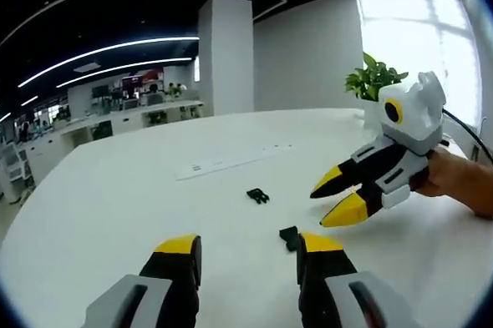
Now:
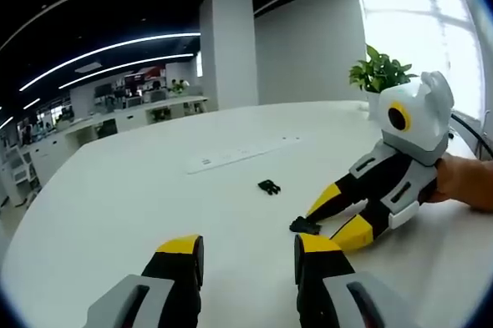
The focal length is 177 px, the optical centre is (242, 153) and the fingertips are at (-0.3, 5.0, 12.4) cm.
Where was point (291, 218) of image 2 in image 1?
[281, 226]
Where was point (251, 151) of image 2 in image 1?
[243, 158]
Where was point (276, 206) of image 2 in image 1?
[265, 215]
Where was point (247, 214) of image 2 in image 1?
[236, 222]
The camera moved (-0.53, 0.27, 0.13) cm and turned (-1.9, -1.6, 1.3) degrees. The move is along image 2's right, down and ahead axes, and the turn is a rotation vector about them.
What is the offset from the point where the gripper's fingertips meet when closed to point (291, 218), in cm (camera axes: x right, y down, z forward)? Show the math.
In image 1: (281, 226)
Lens distortion: small
With the camera's turn undone = (281, 226) rotated by (1.9, 1.6, -1.3) degrees = (287, 219)
Shift in x = 287 - 291 = -4 px, too small to triangulate
Depth by eye ≈ 17.5 cm
Right of the camera ≈ 5.1 cm
Down from the camera ≈ 6.9 cm
From the fingertips = (right, down, depth) - fingertips = (5.1, 6.9, 17.5) - (-0.3, 5.0, 12.4) = (5.4, 1.9, 5.1) cm
Between the fingers? no
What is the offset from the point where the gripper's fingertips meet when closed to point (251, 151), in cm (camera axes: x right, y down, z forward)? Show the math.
In image 1: (243, 158)
Lens distortion: small
With the camera's turn undone = (243, 158) rotated by (1.9, 1.6, -1.3) degrees = (248, 152)
Shift in x = 248 - 251 = -3 px, too small to triangulate
Depth by eye ≈ 35.0 cm
Right of the camera ≈ 1.6 cm
Down from the camera ≈ -0.4 cm
From the fingertips = (right, down, depth) - fingertips = (1.6, -0.4, 35.0) - (-0.3, 5.0, 12.4) = (1.9, -5.4, 22.6) cm
Between the fingers? no
